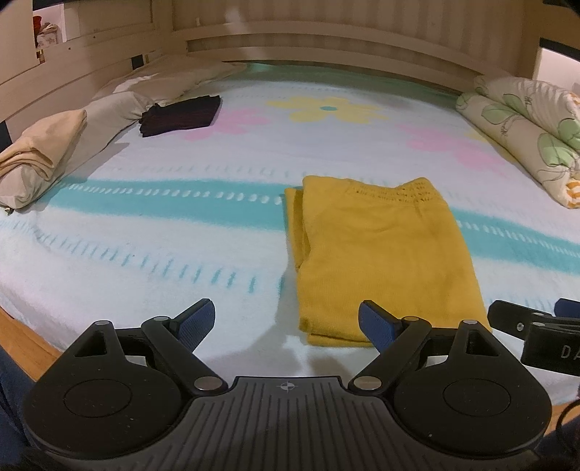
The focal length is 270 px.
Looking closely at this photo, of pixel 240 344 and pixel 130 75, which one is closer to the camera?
pixel 240 344

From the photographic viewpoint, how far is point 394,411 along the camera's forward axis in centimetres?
5.2

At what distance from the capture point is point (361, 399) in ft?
0.18

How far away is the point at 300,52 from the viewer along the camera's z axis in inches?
39.29

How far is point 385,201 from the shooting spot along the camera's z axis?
294 mm

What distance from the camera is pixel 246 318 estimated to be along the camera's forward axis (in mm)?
230

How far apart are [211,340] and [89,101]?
97.3 centimetres

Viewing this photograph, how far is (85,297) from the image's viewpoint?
234 mm

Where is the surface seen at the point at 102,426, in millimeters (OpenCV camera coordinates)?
(-41, 39, 40)

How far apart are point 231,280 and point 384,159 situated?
359mm

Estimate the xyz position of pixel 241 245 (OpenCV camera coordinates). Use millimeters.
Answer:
(-54, -4, 295)

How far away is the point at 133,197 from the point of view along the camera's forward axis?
1.189 feet

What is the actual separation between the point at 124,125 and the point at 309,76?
73.1 centimetres

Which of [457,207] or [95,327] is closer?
[95,327]

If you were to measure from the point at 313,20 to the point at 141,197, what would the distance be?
1152 mm

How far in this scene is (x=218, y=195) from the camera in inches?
14.37

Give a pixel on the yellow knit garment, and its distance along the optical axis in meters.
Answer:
(384, 254), 0.240 meters

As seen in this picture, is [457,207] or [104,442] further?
[457,207]
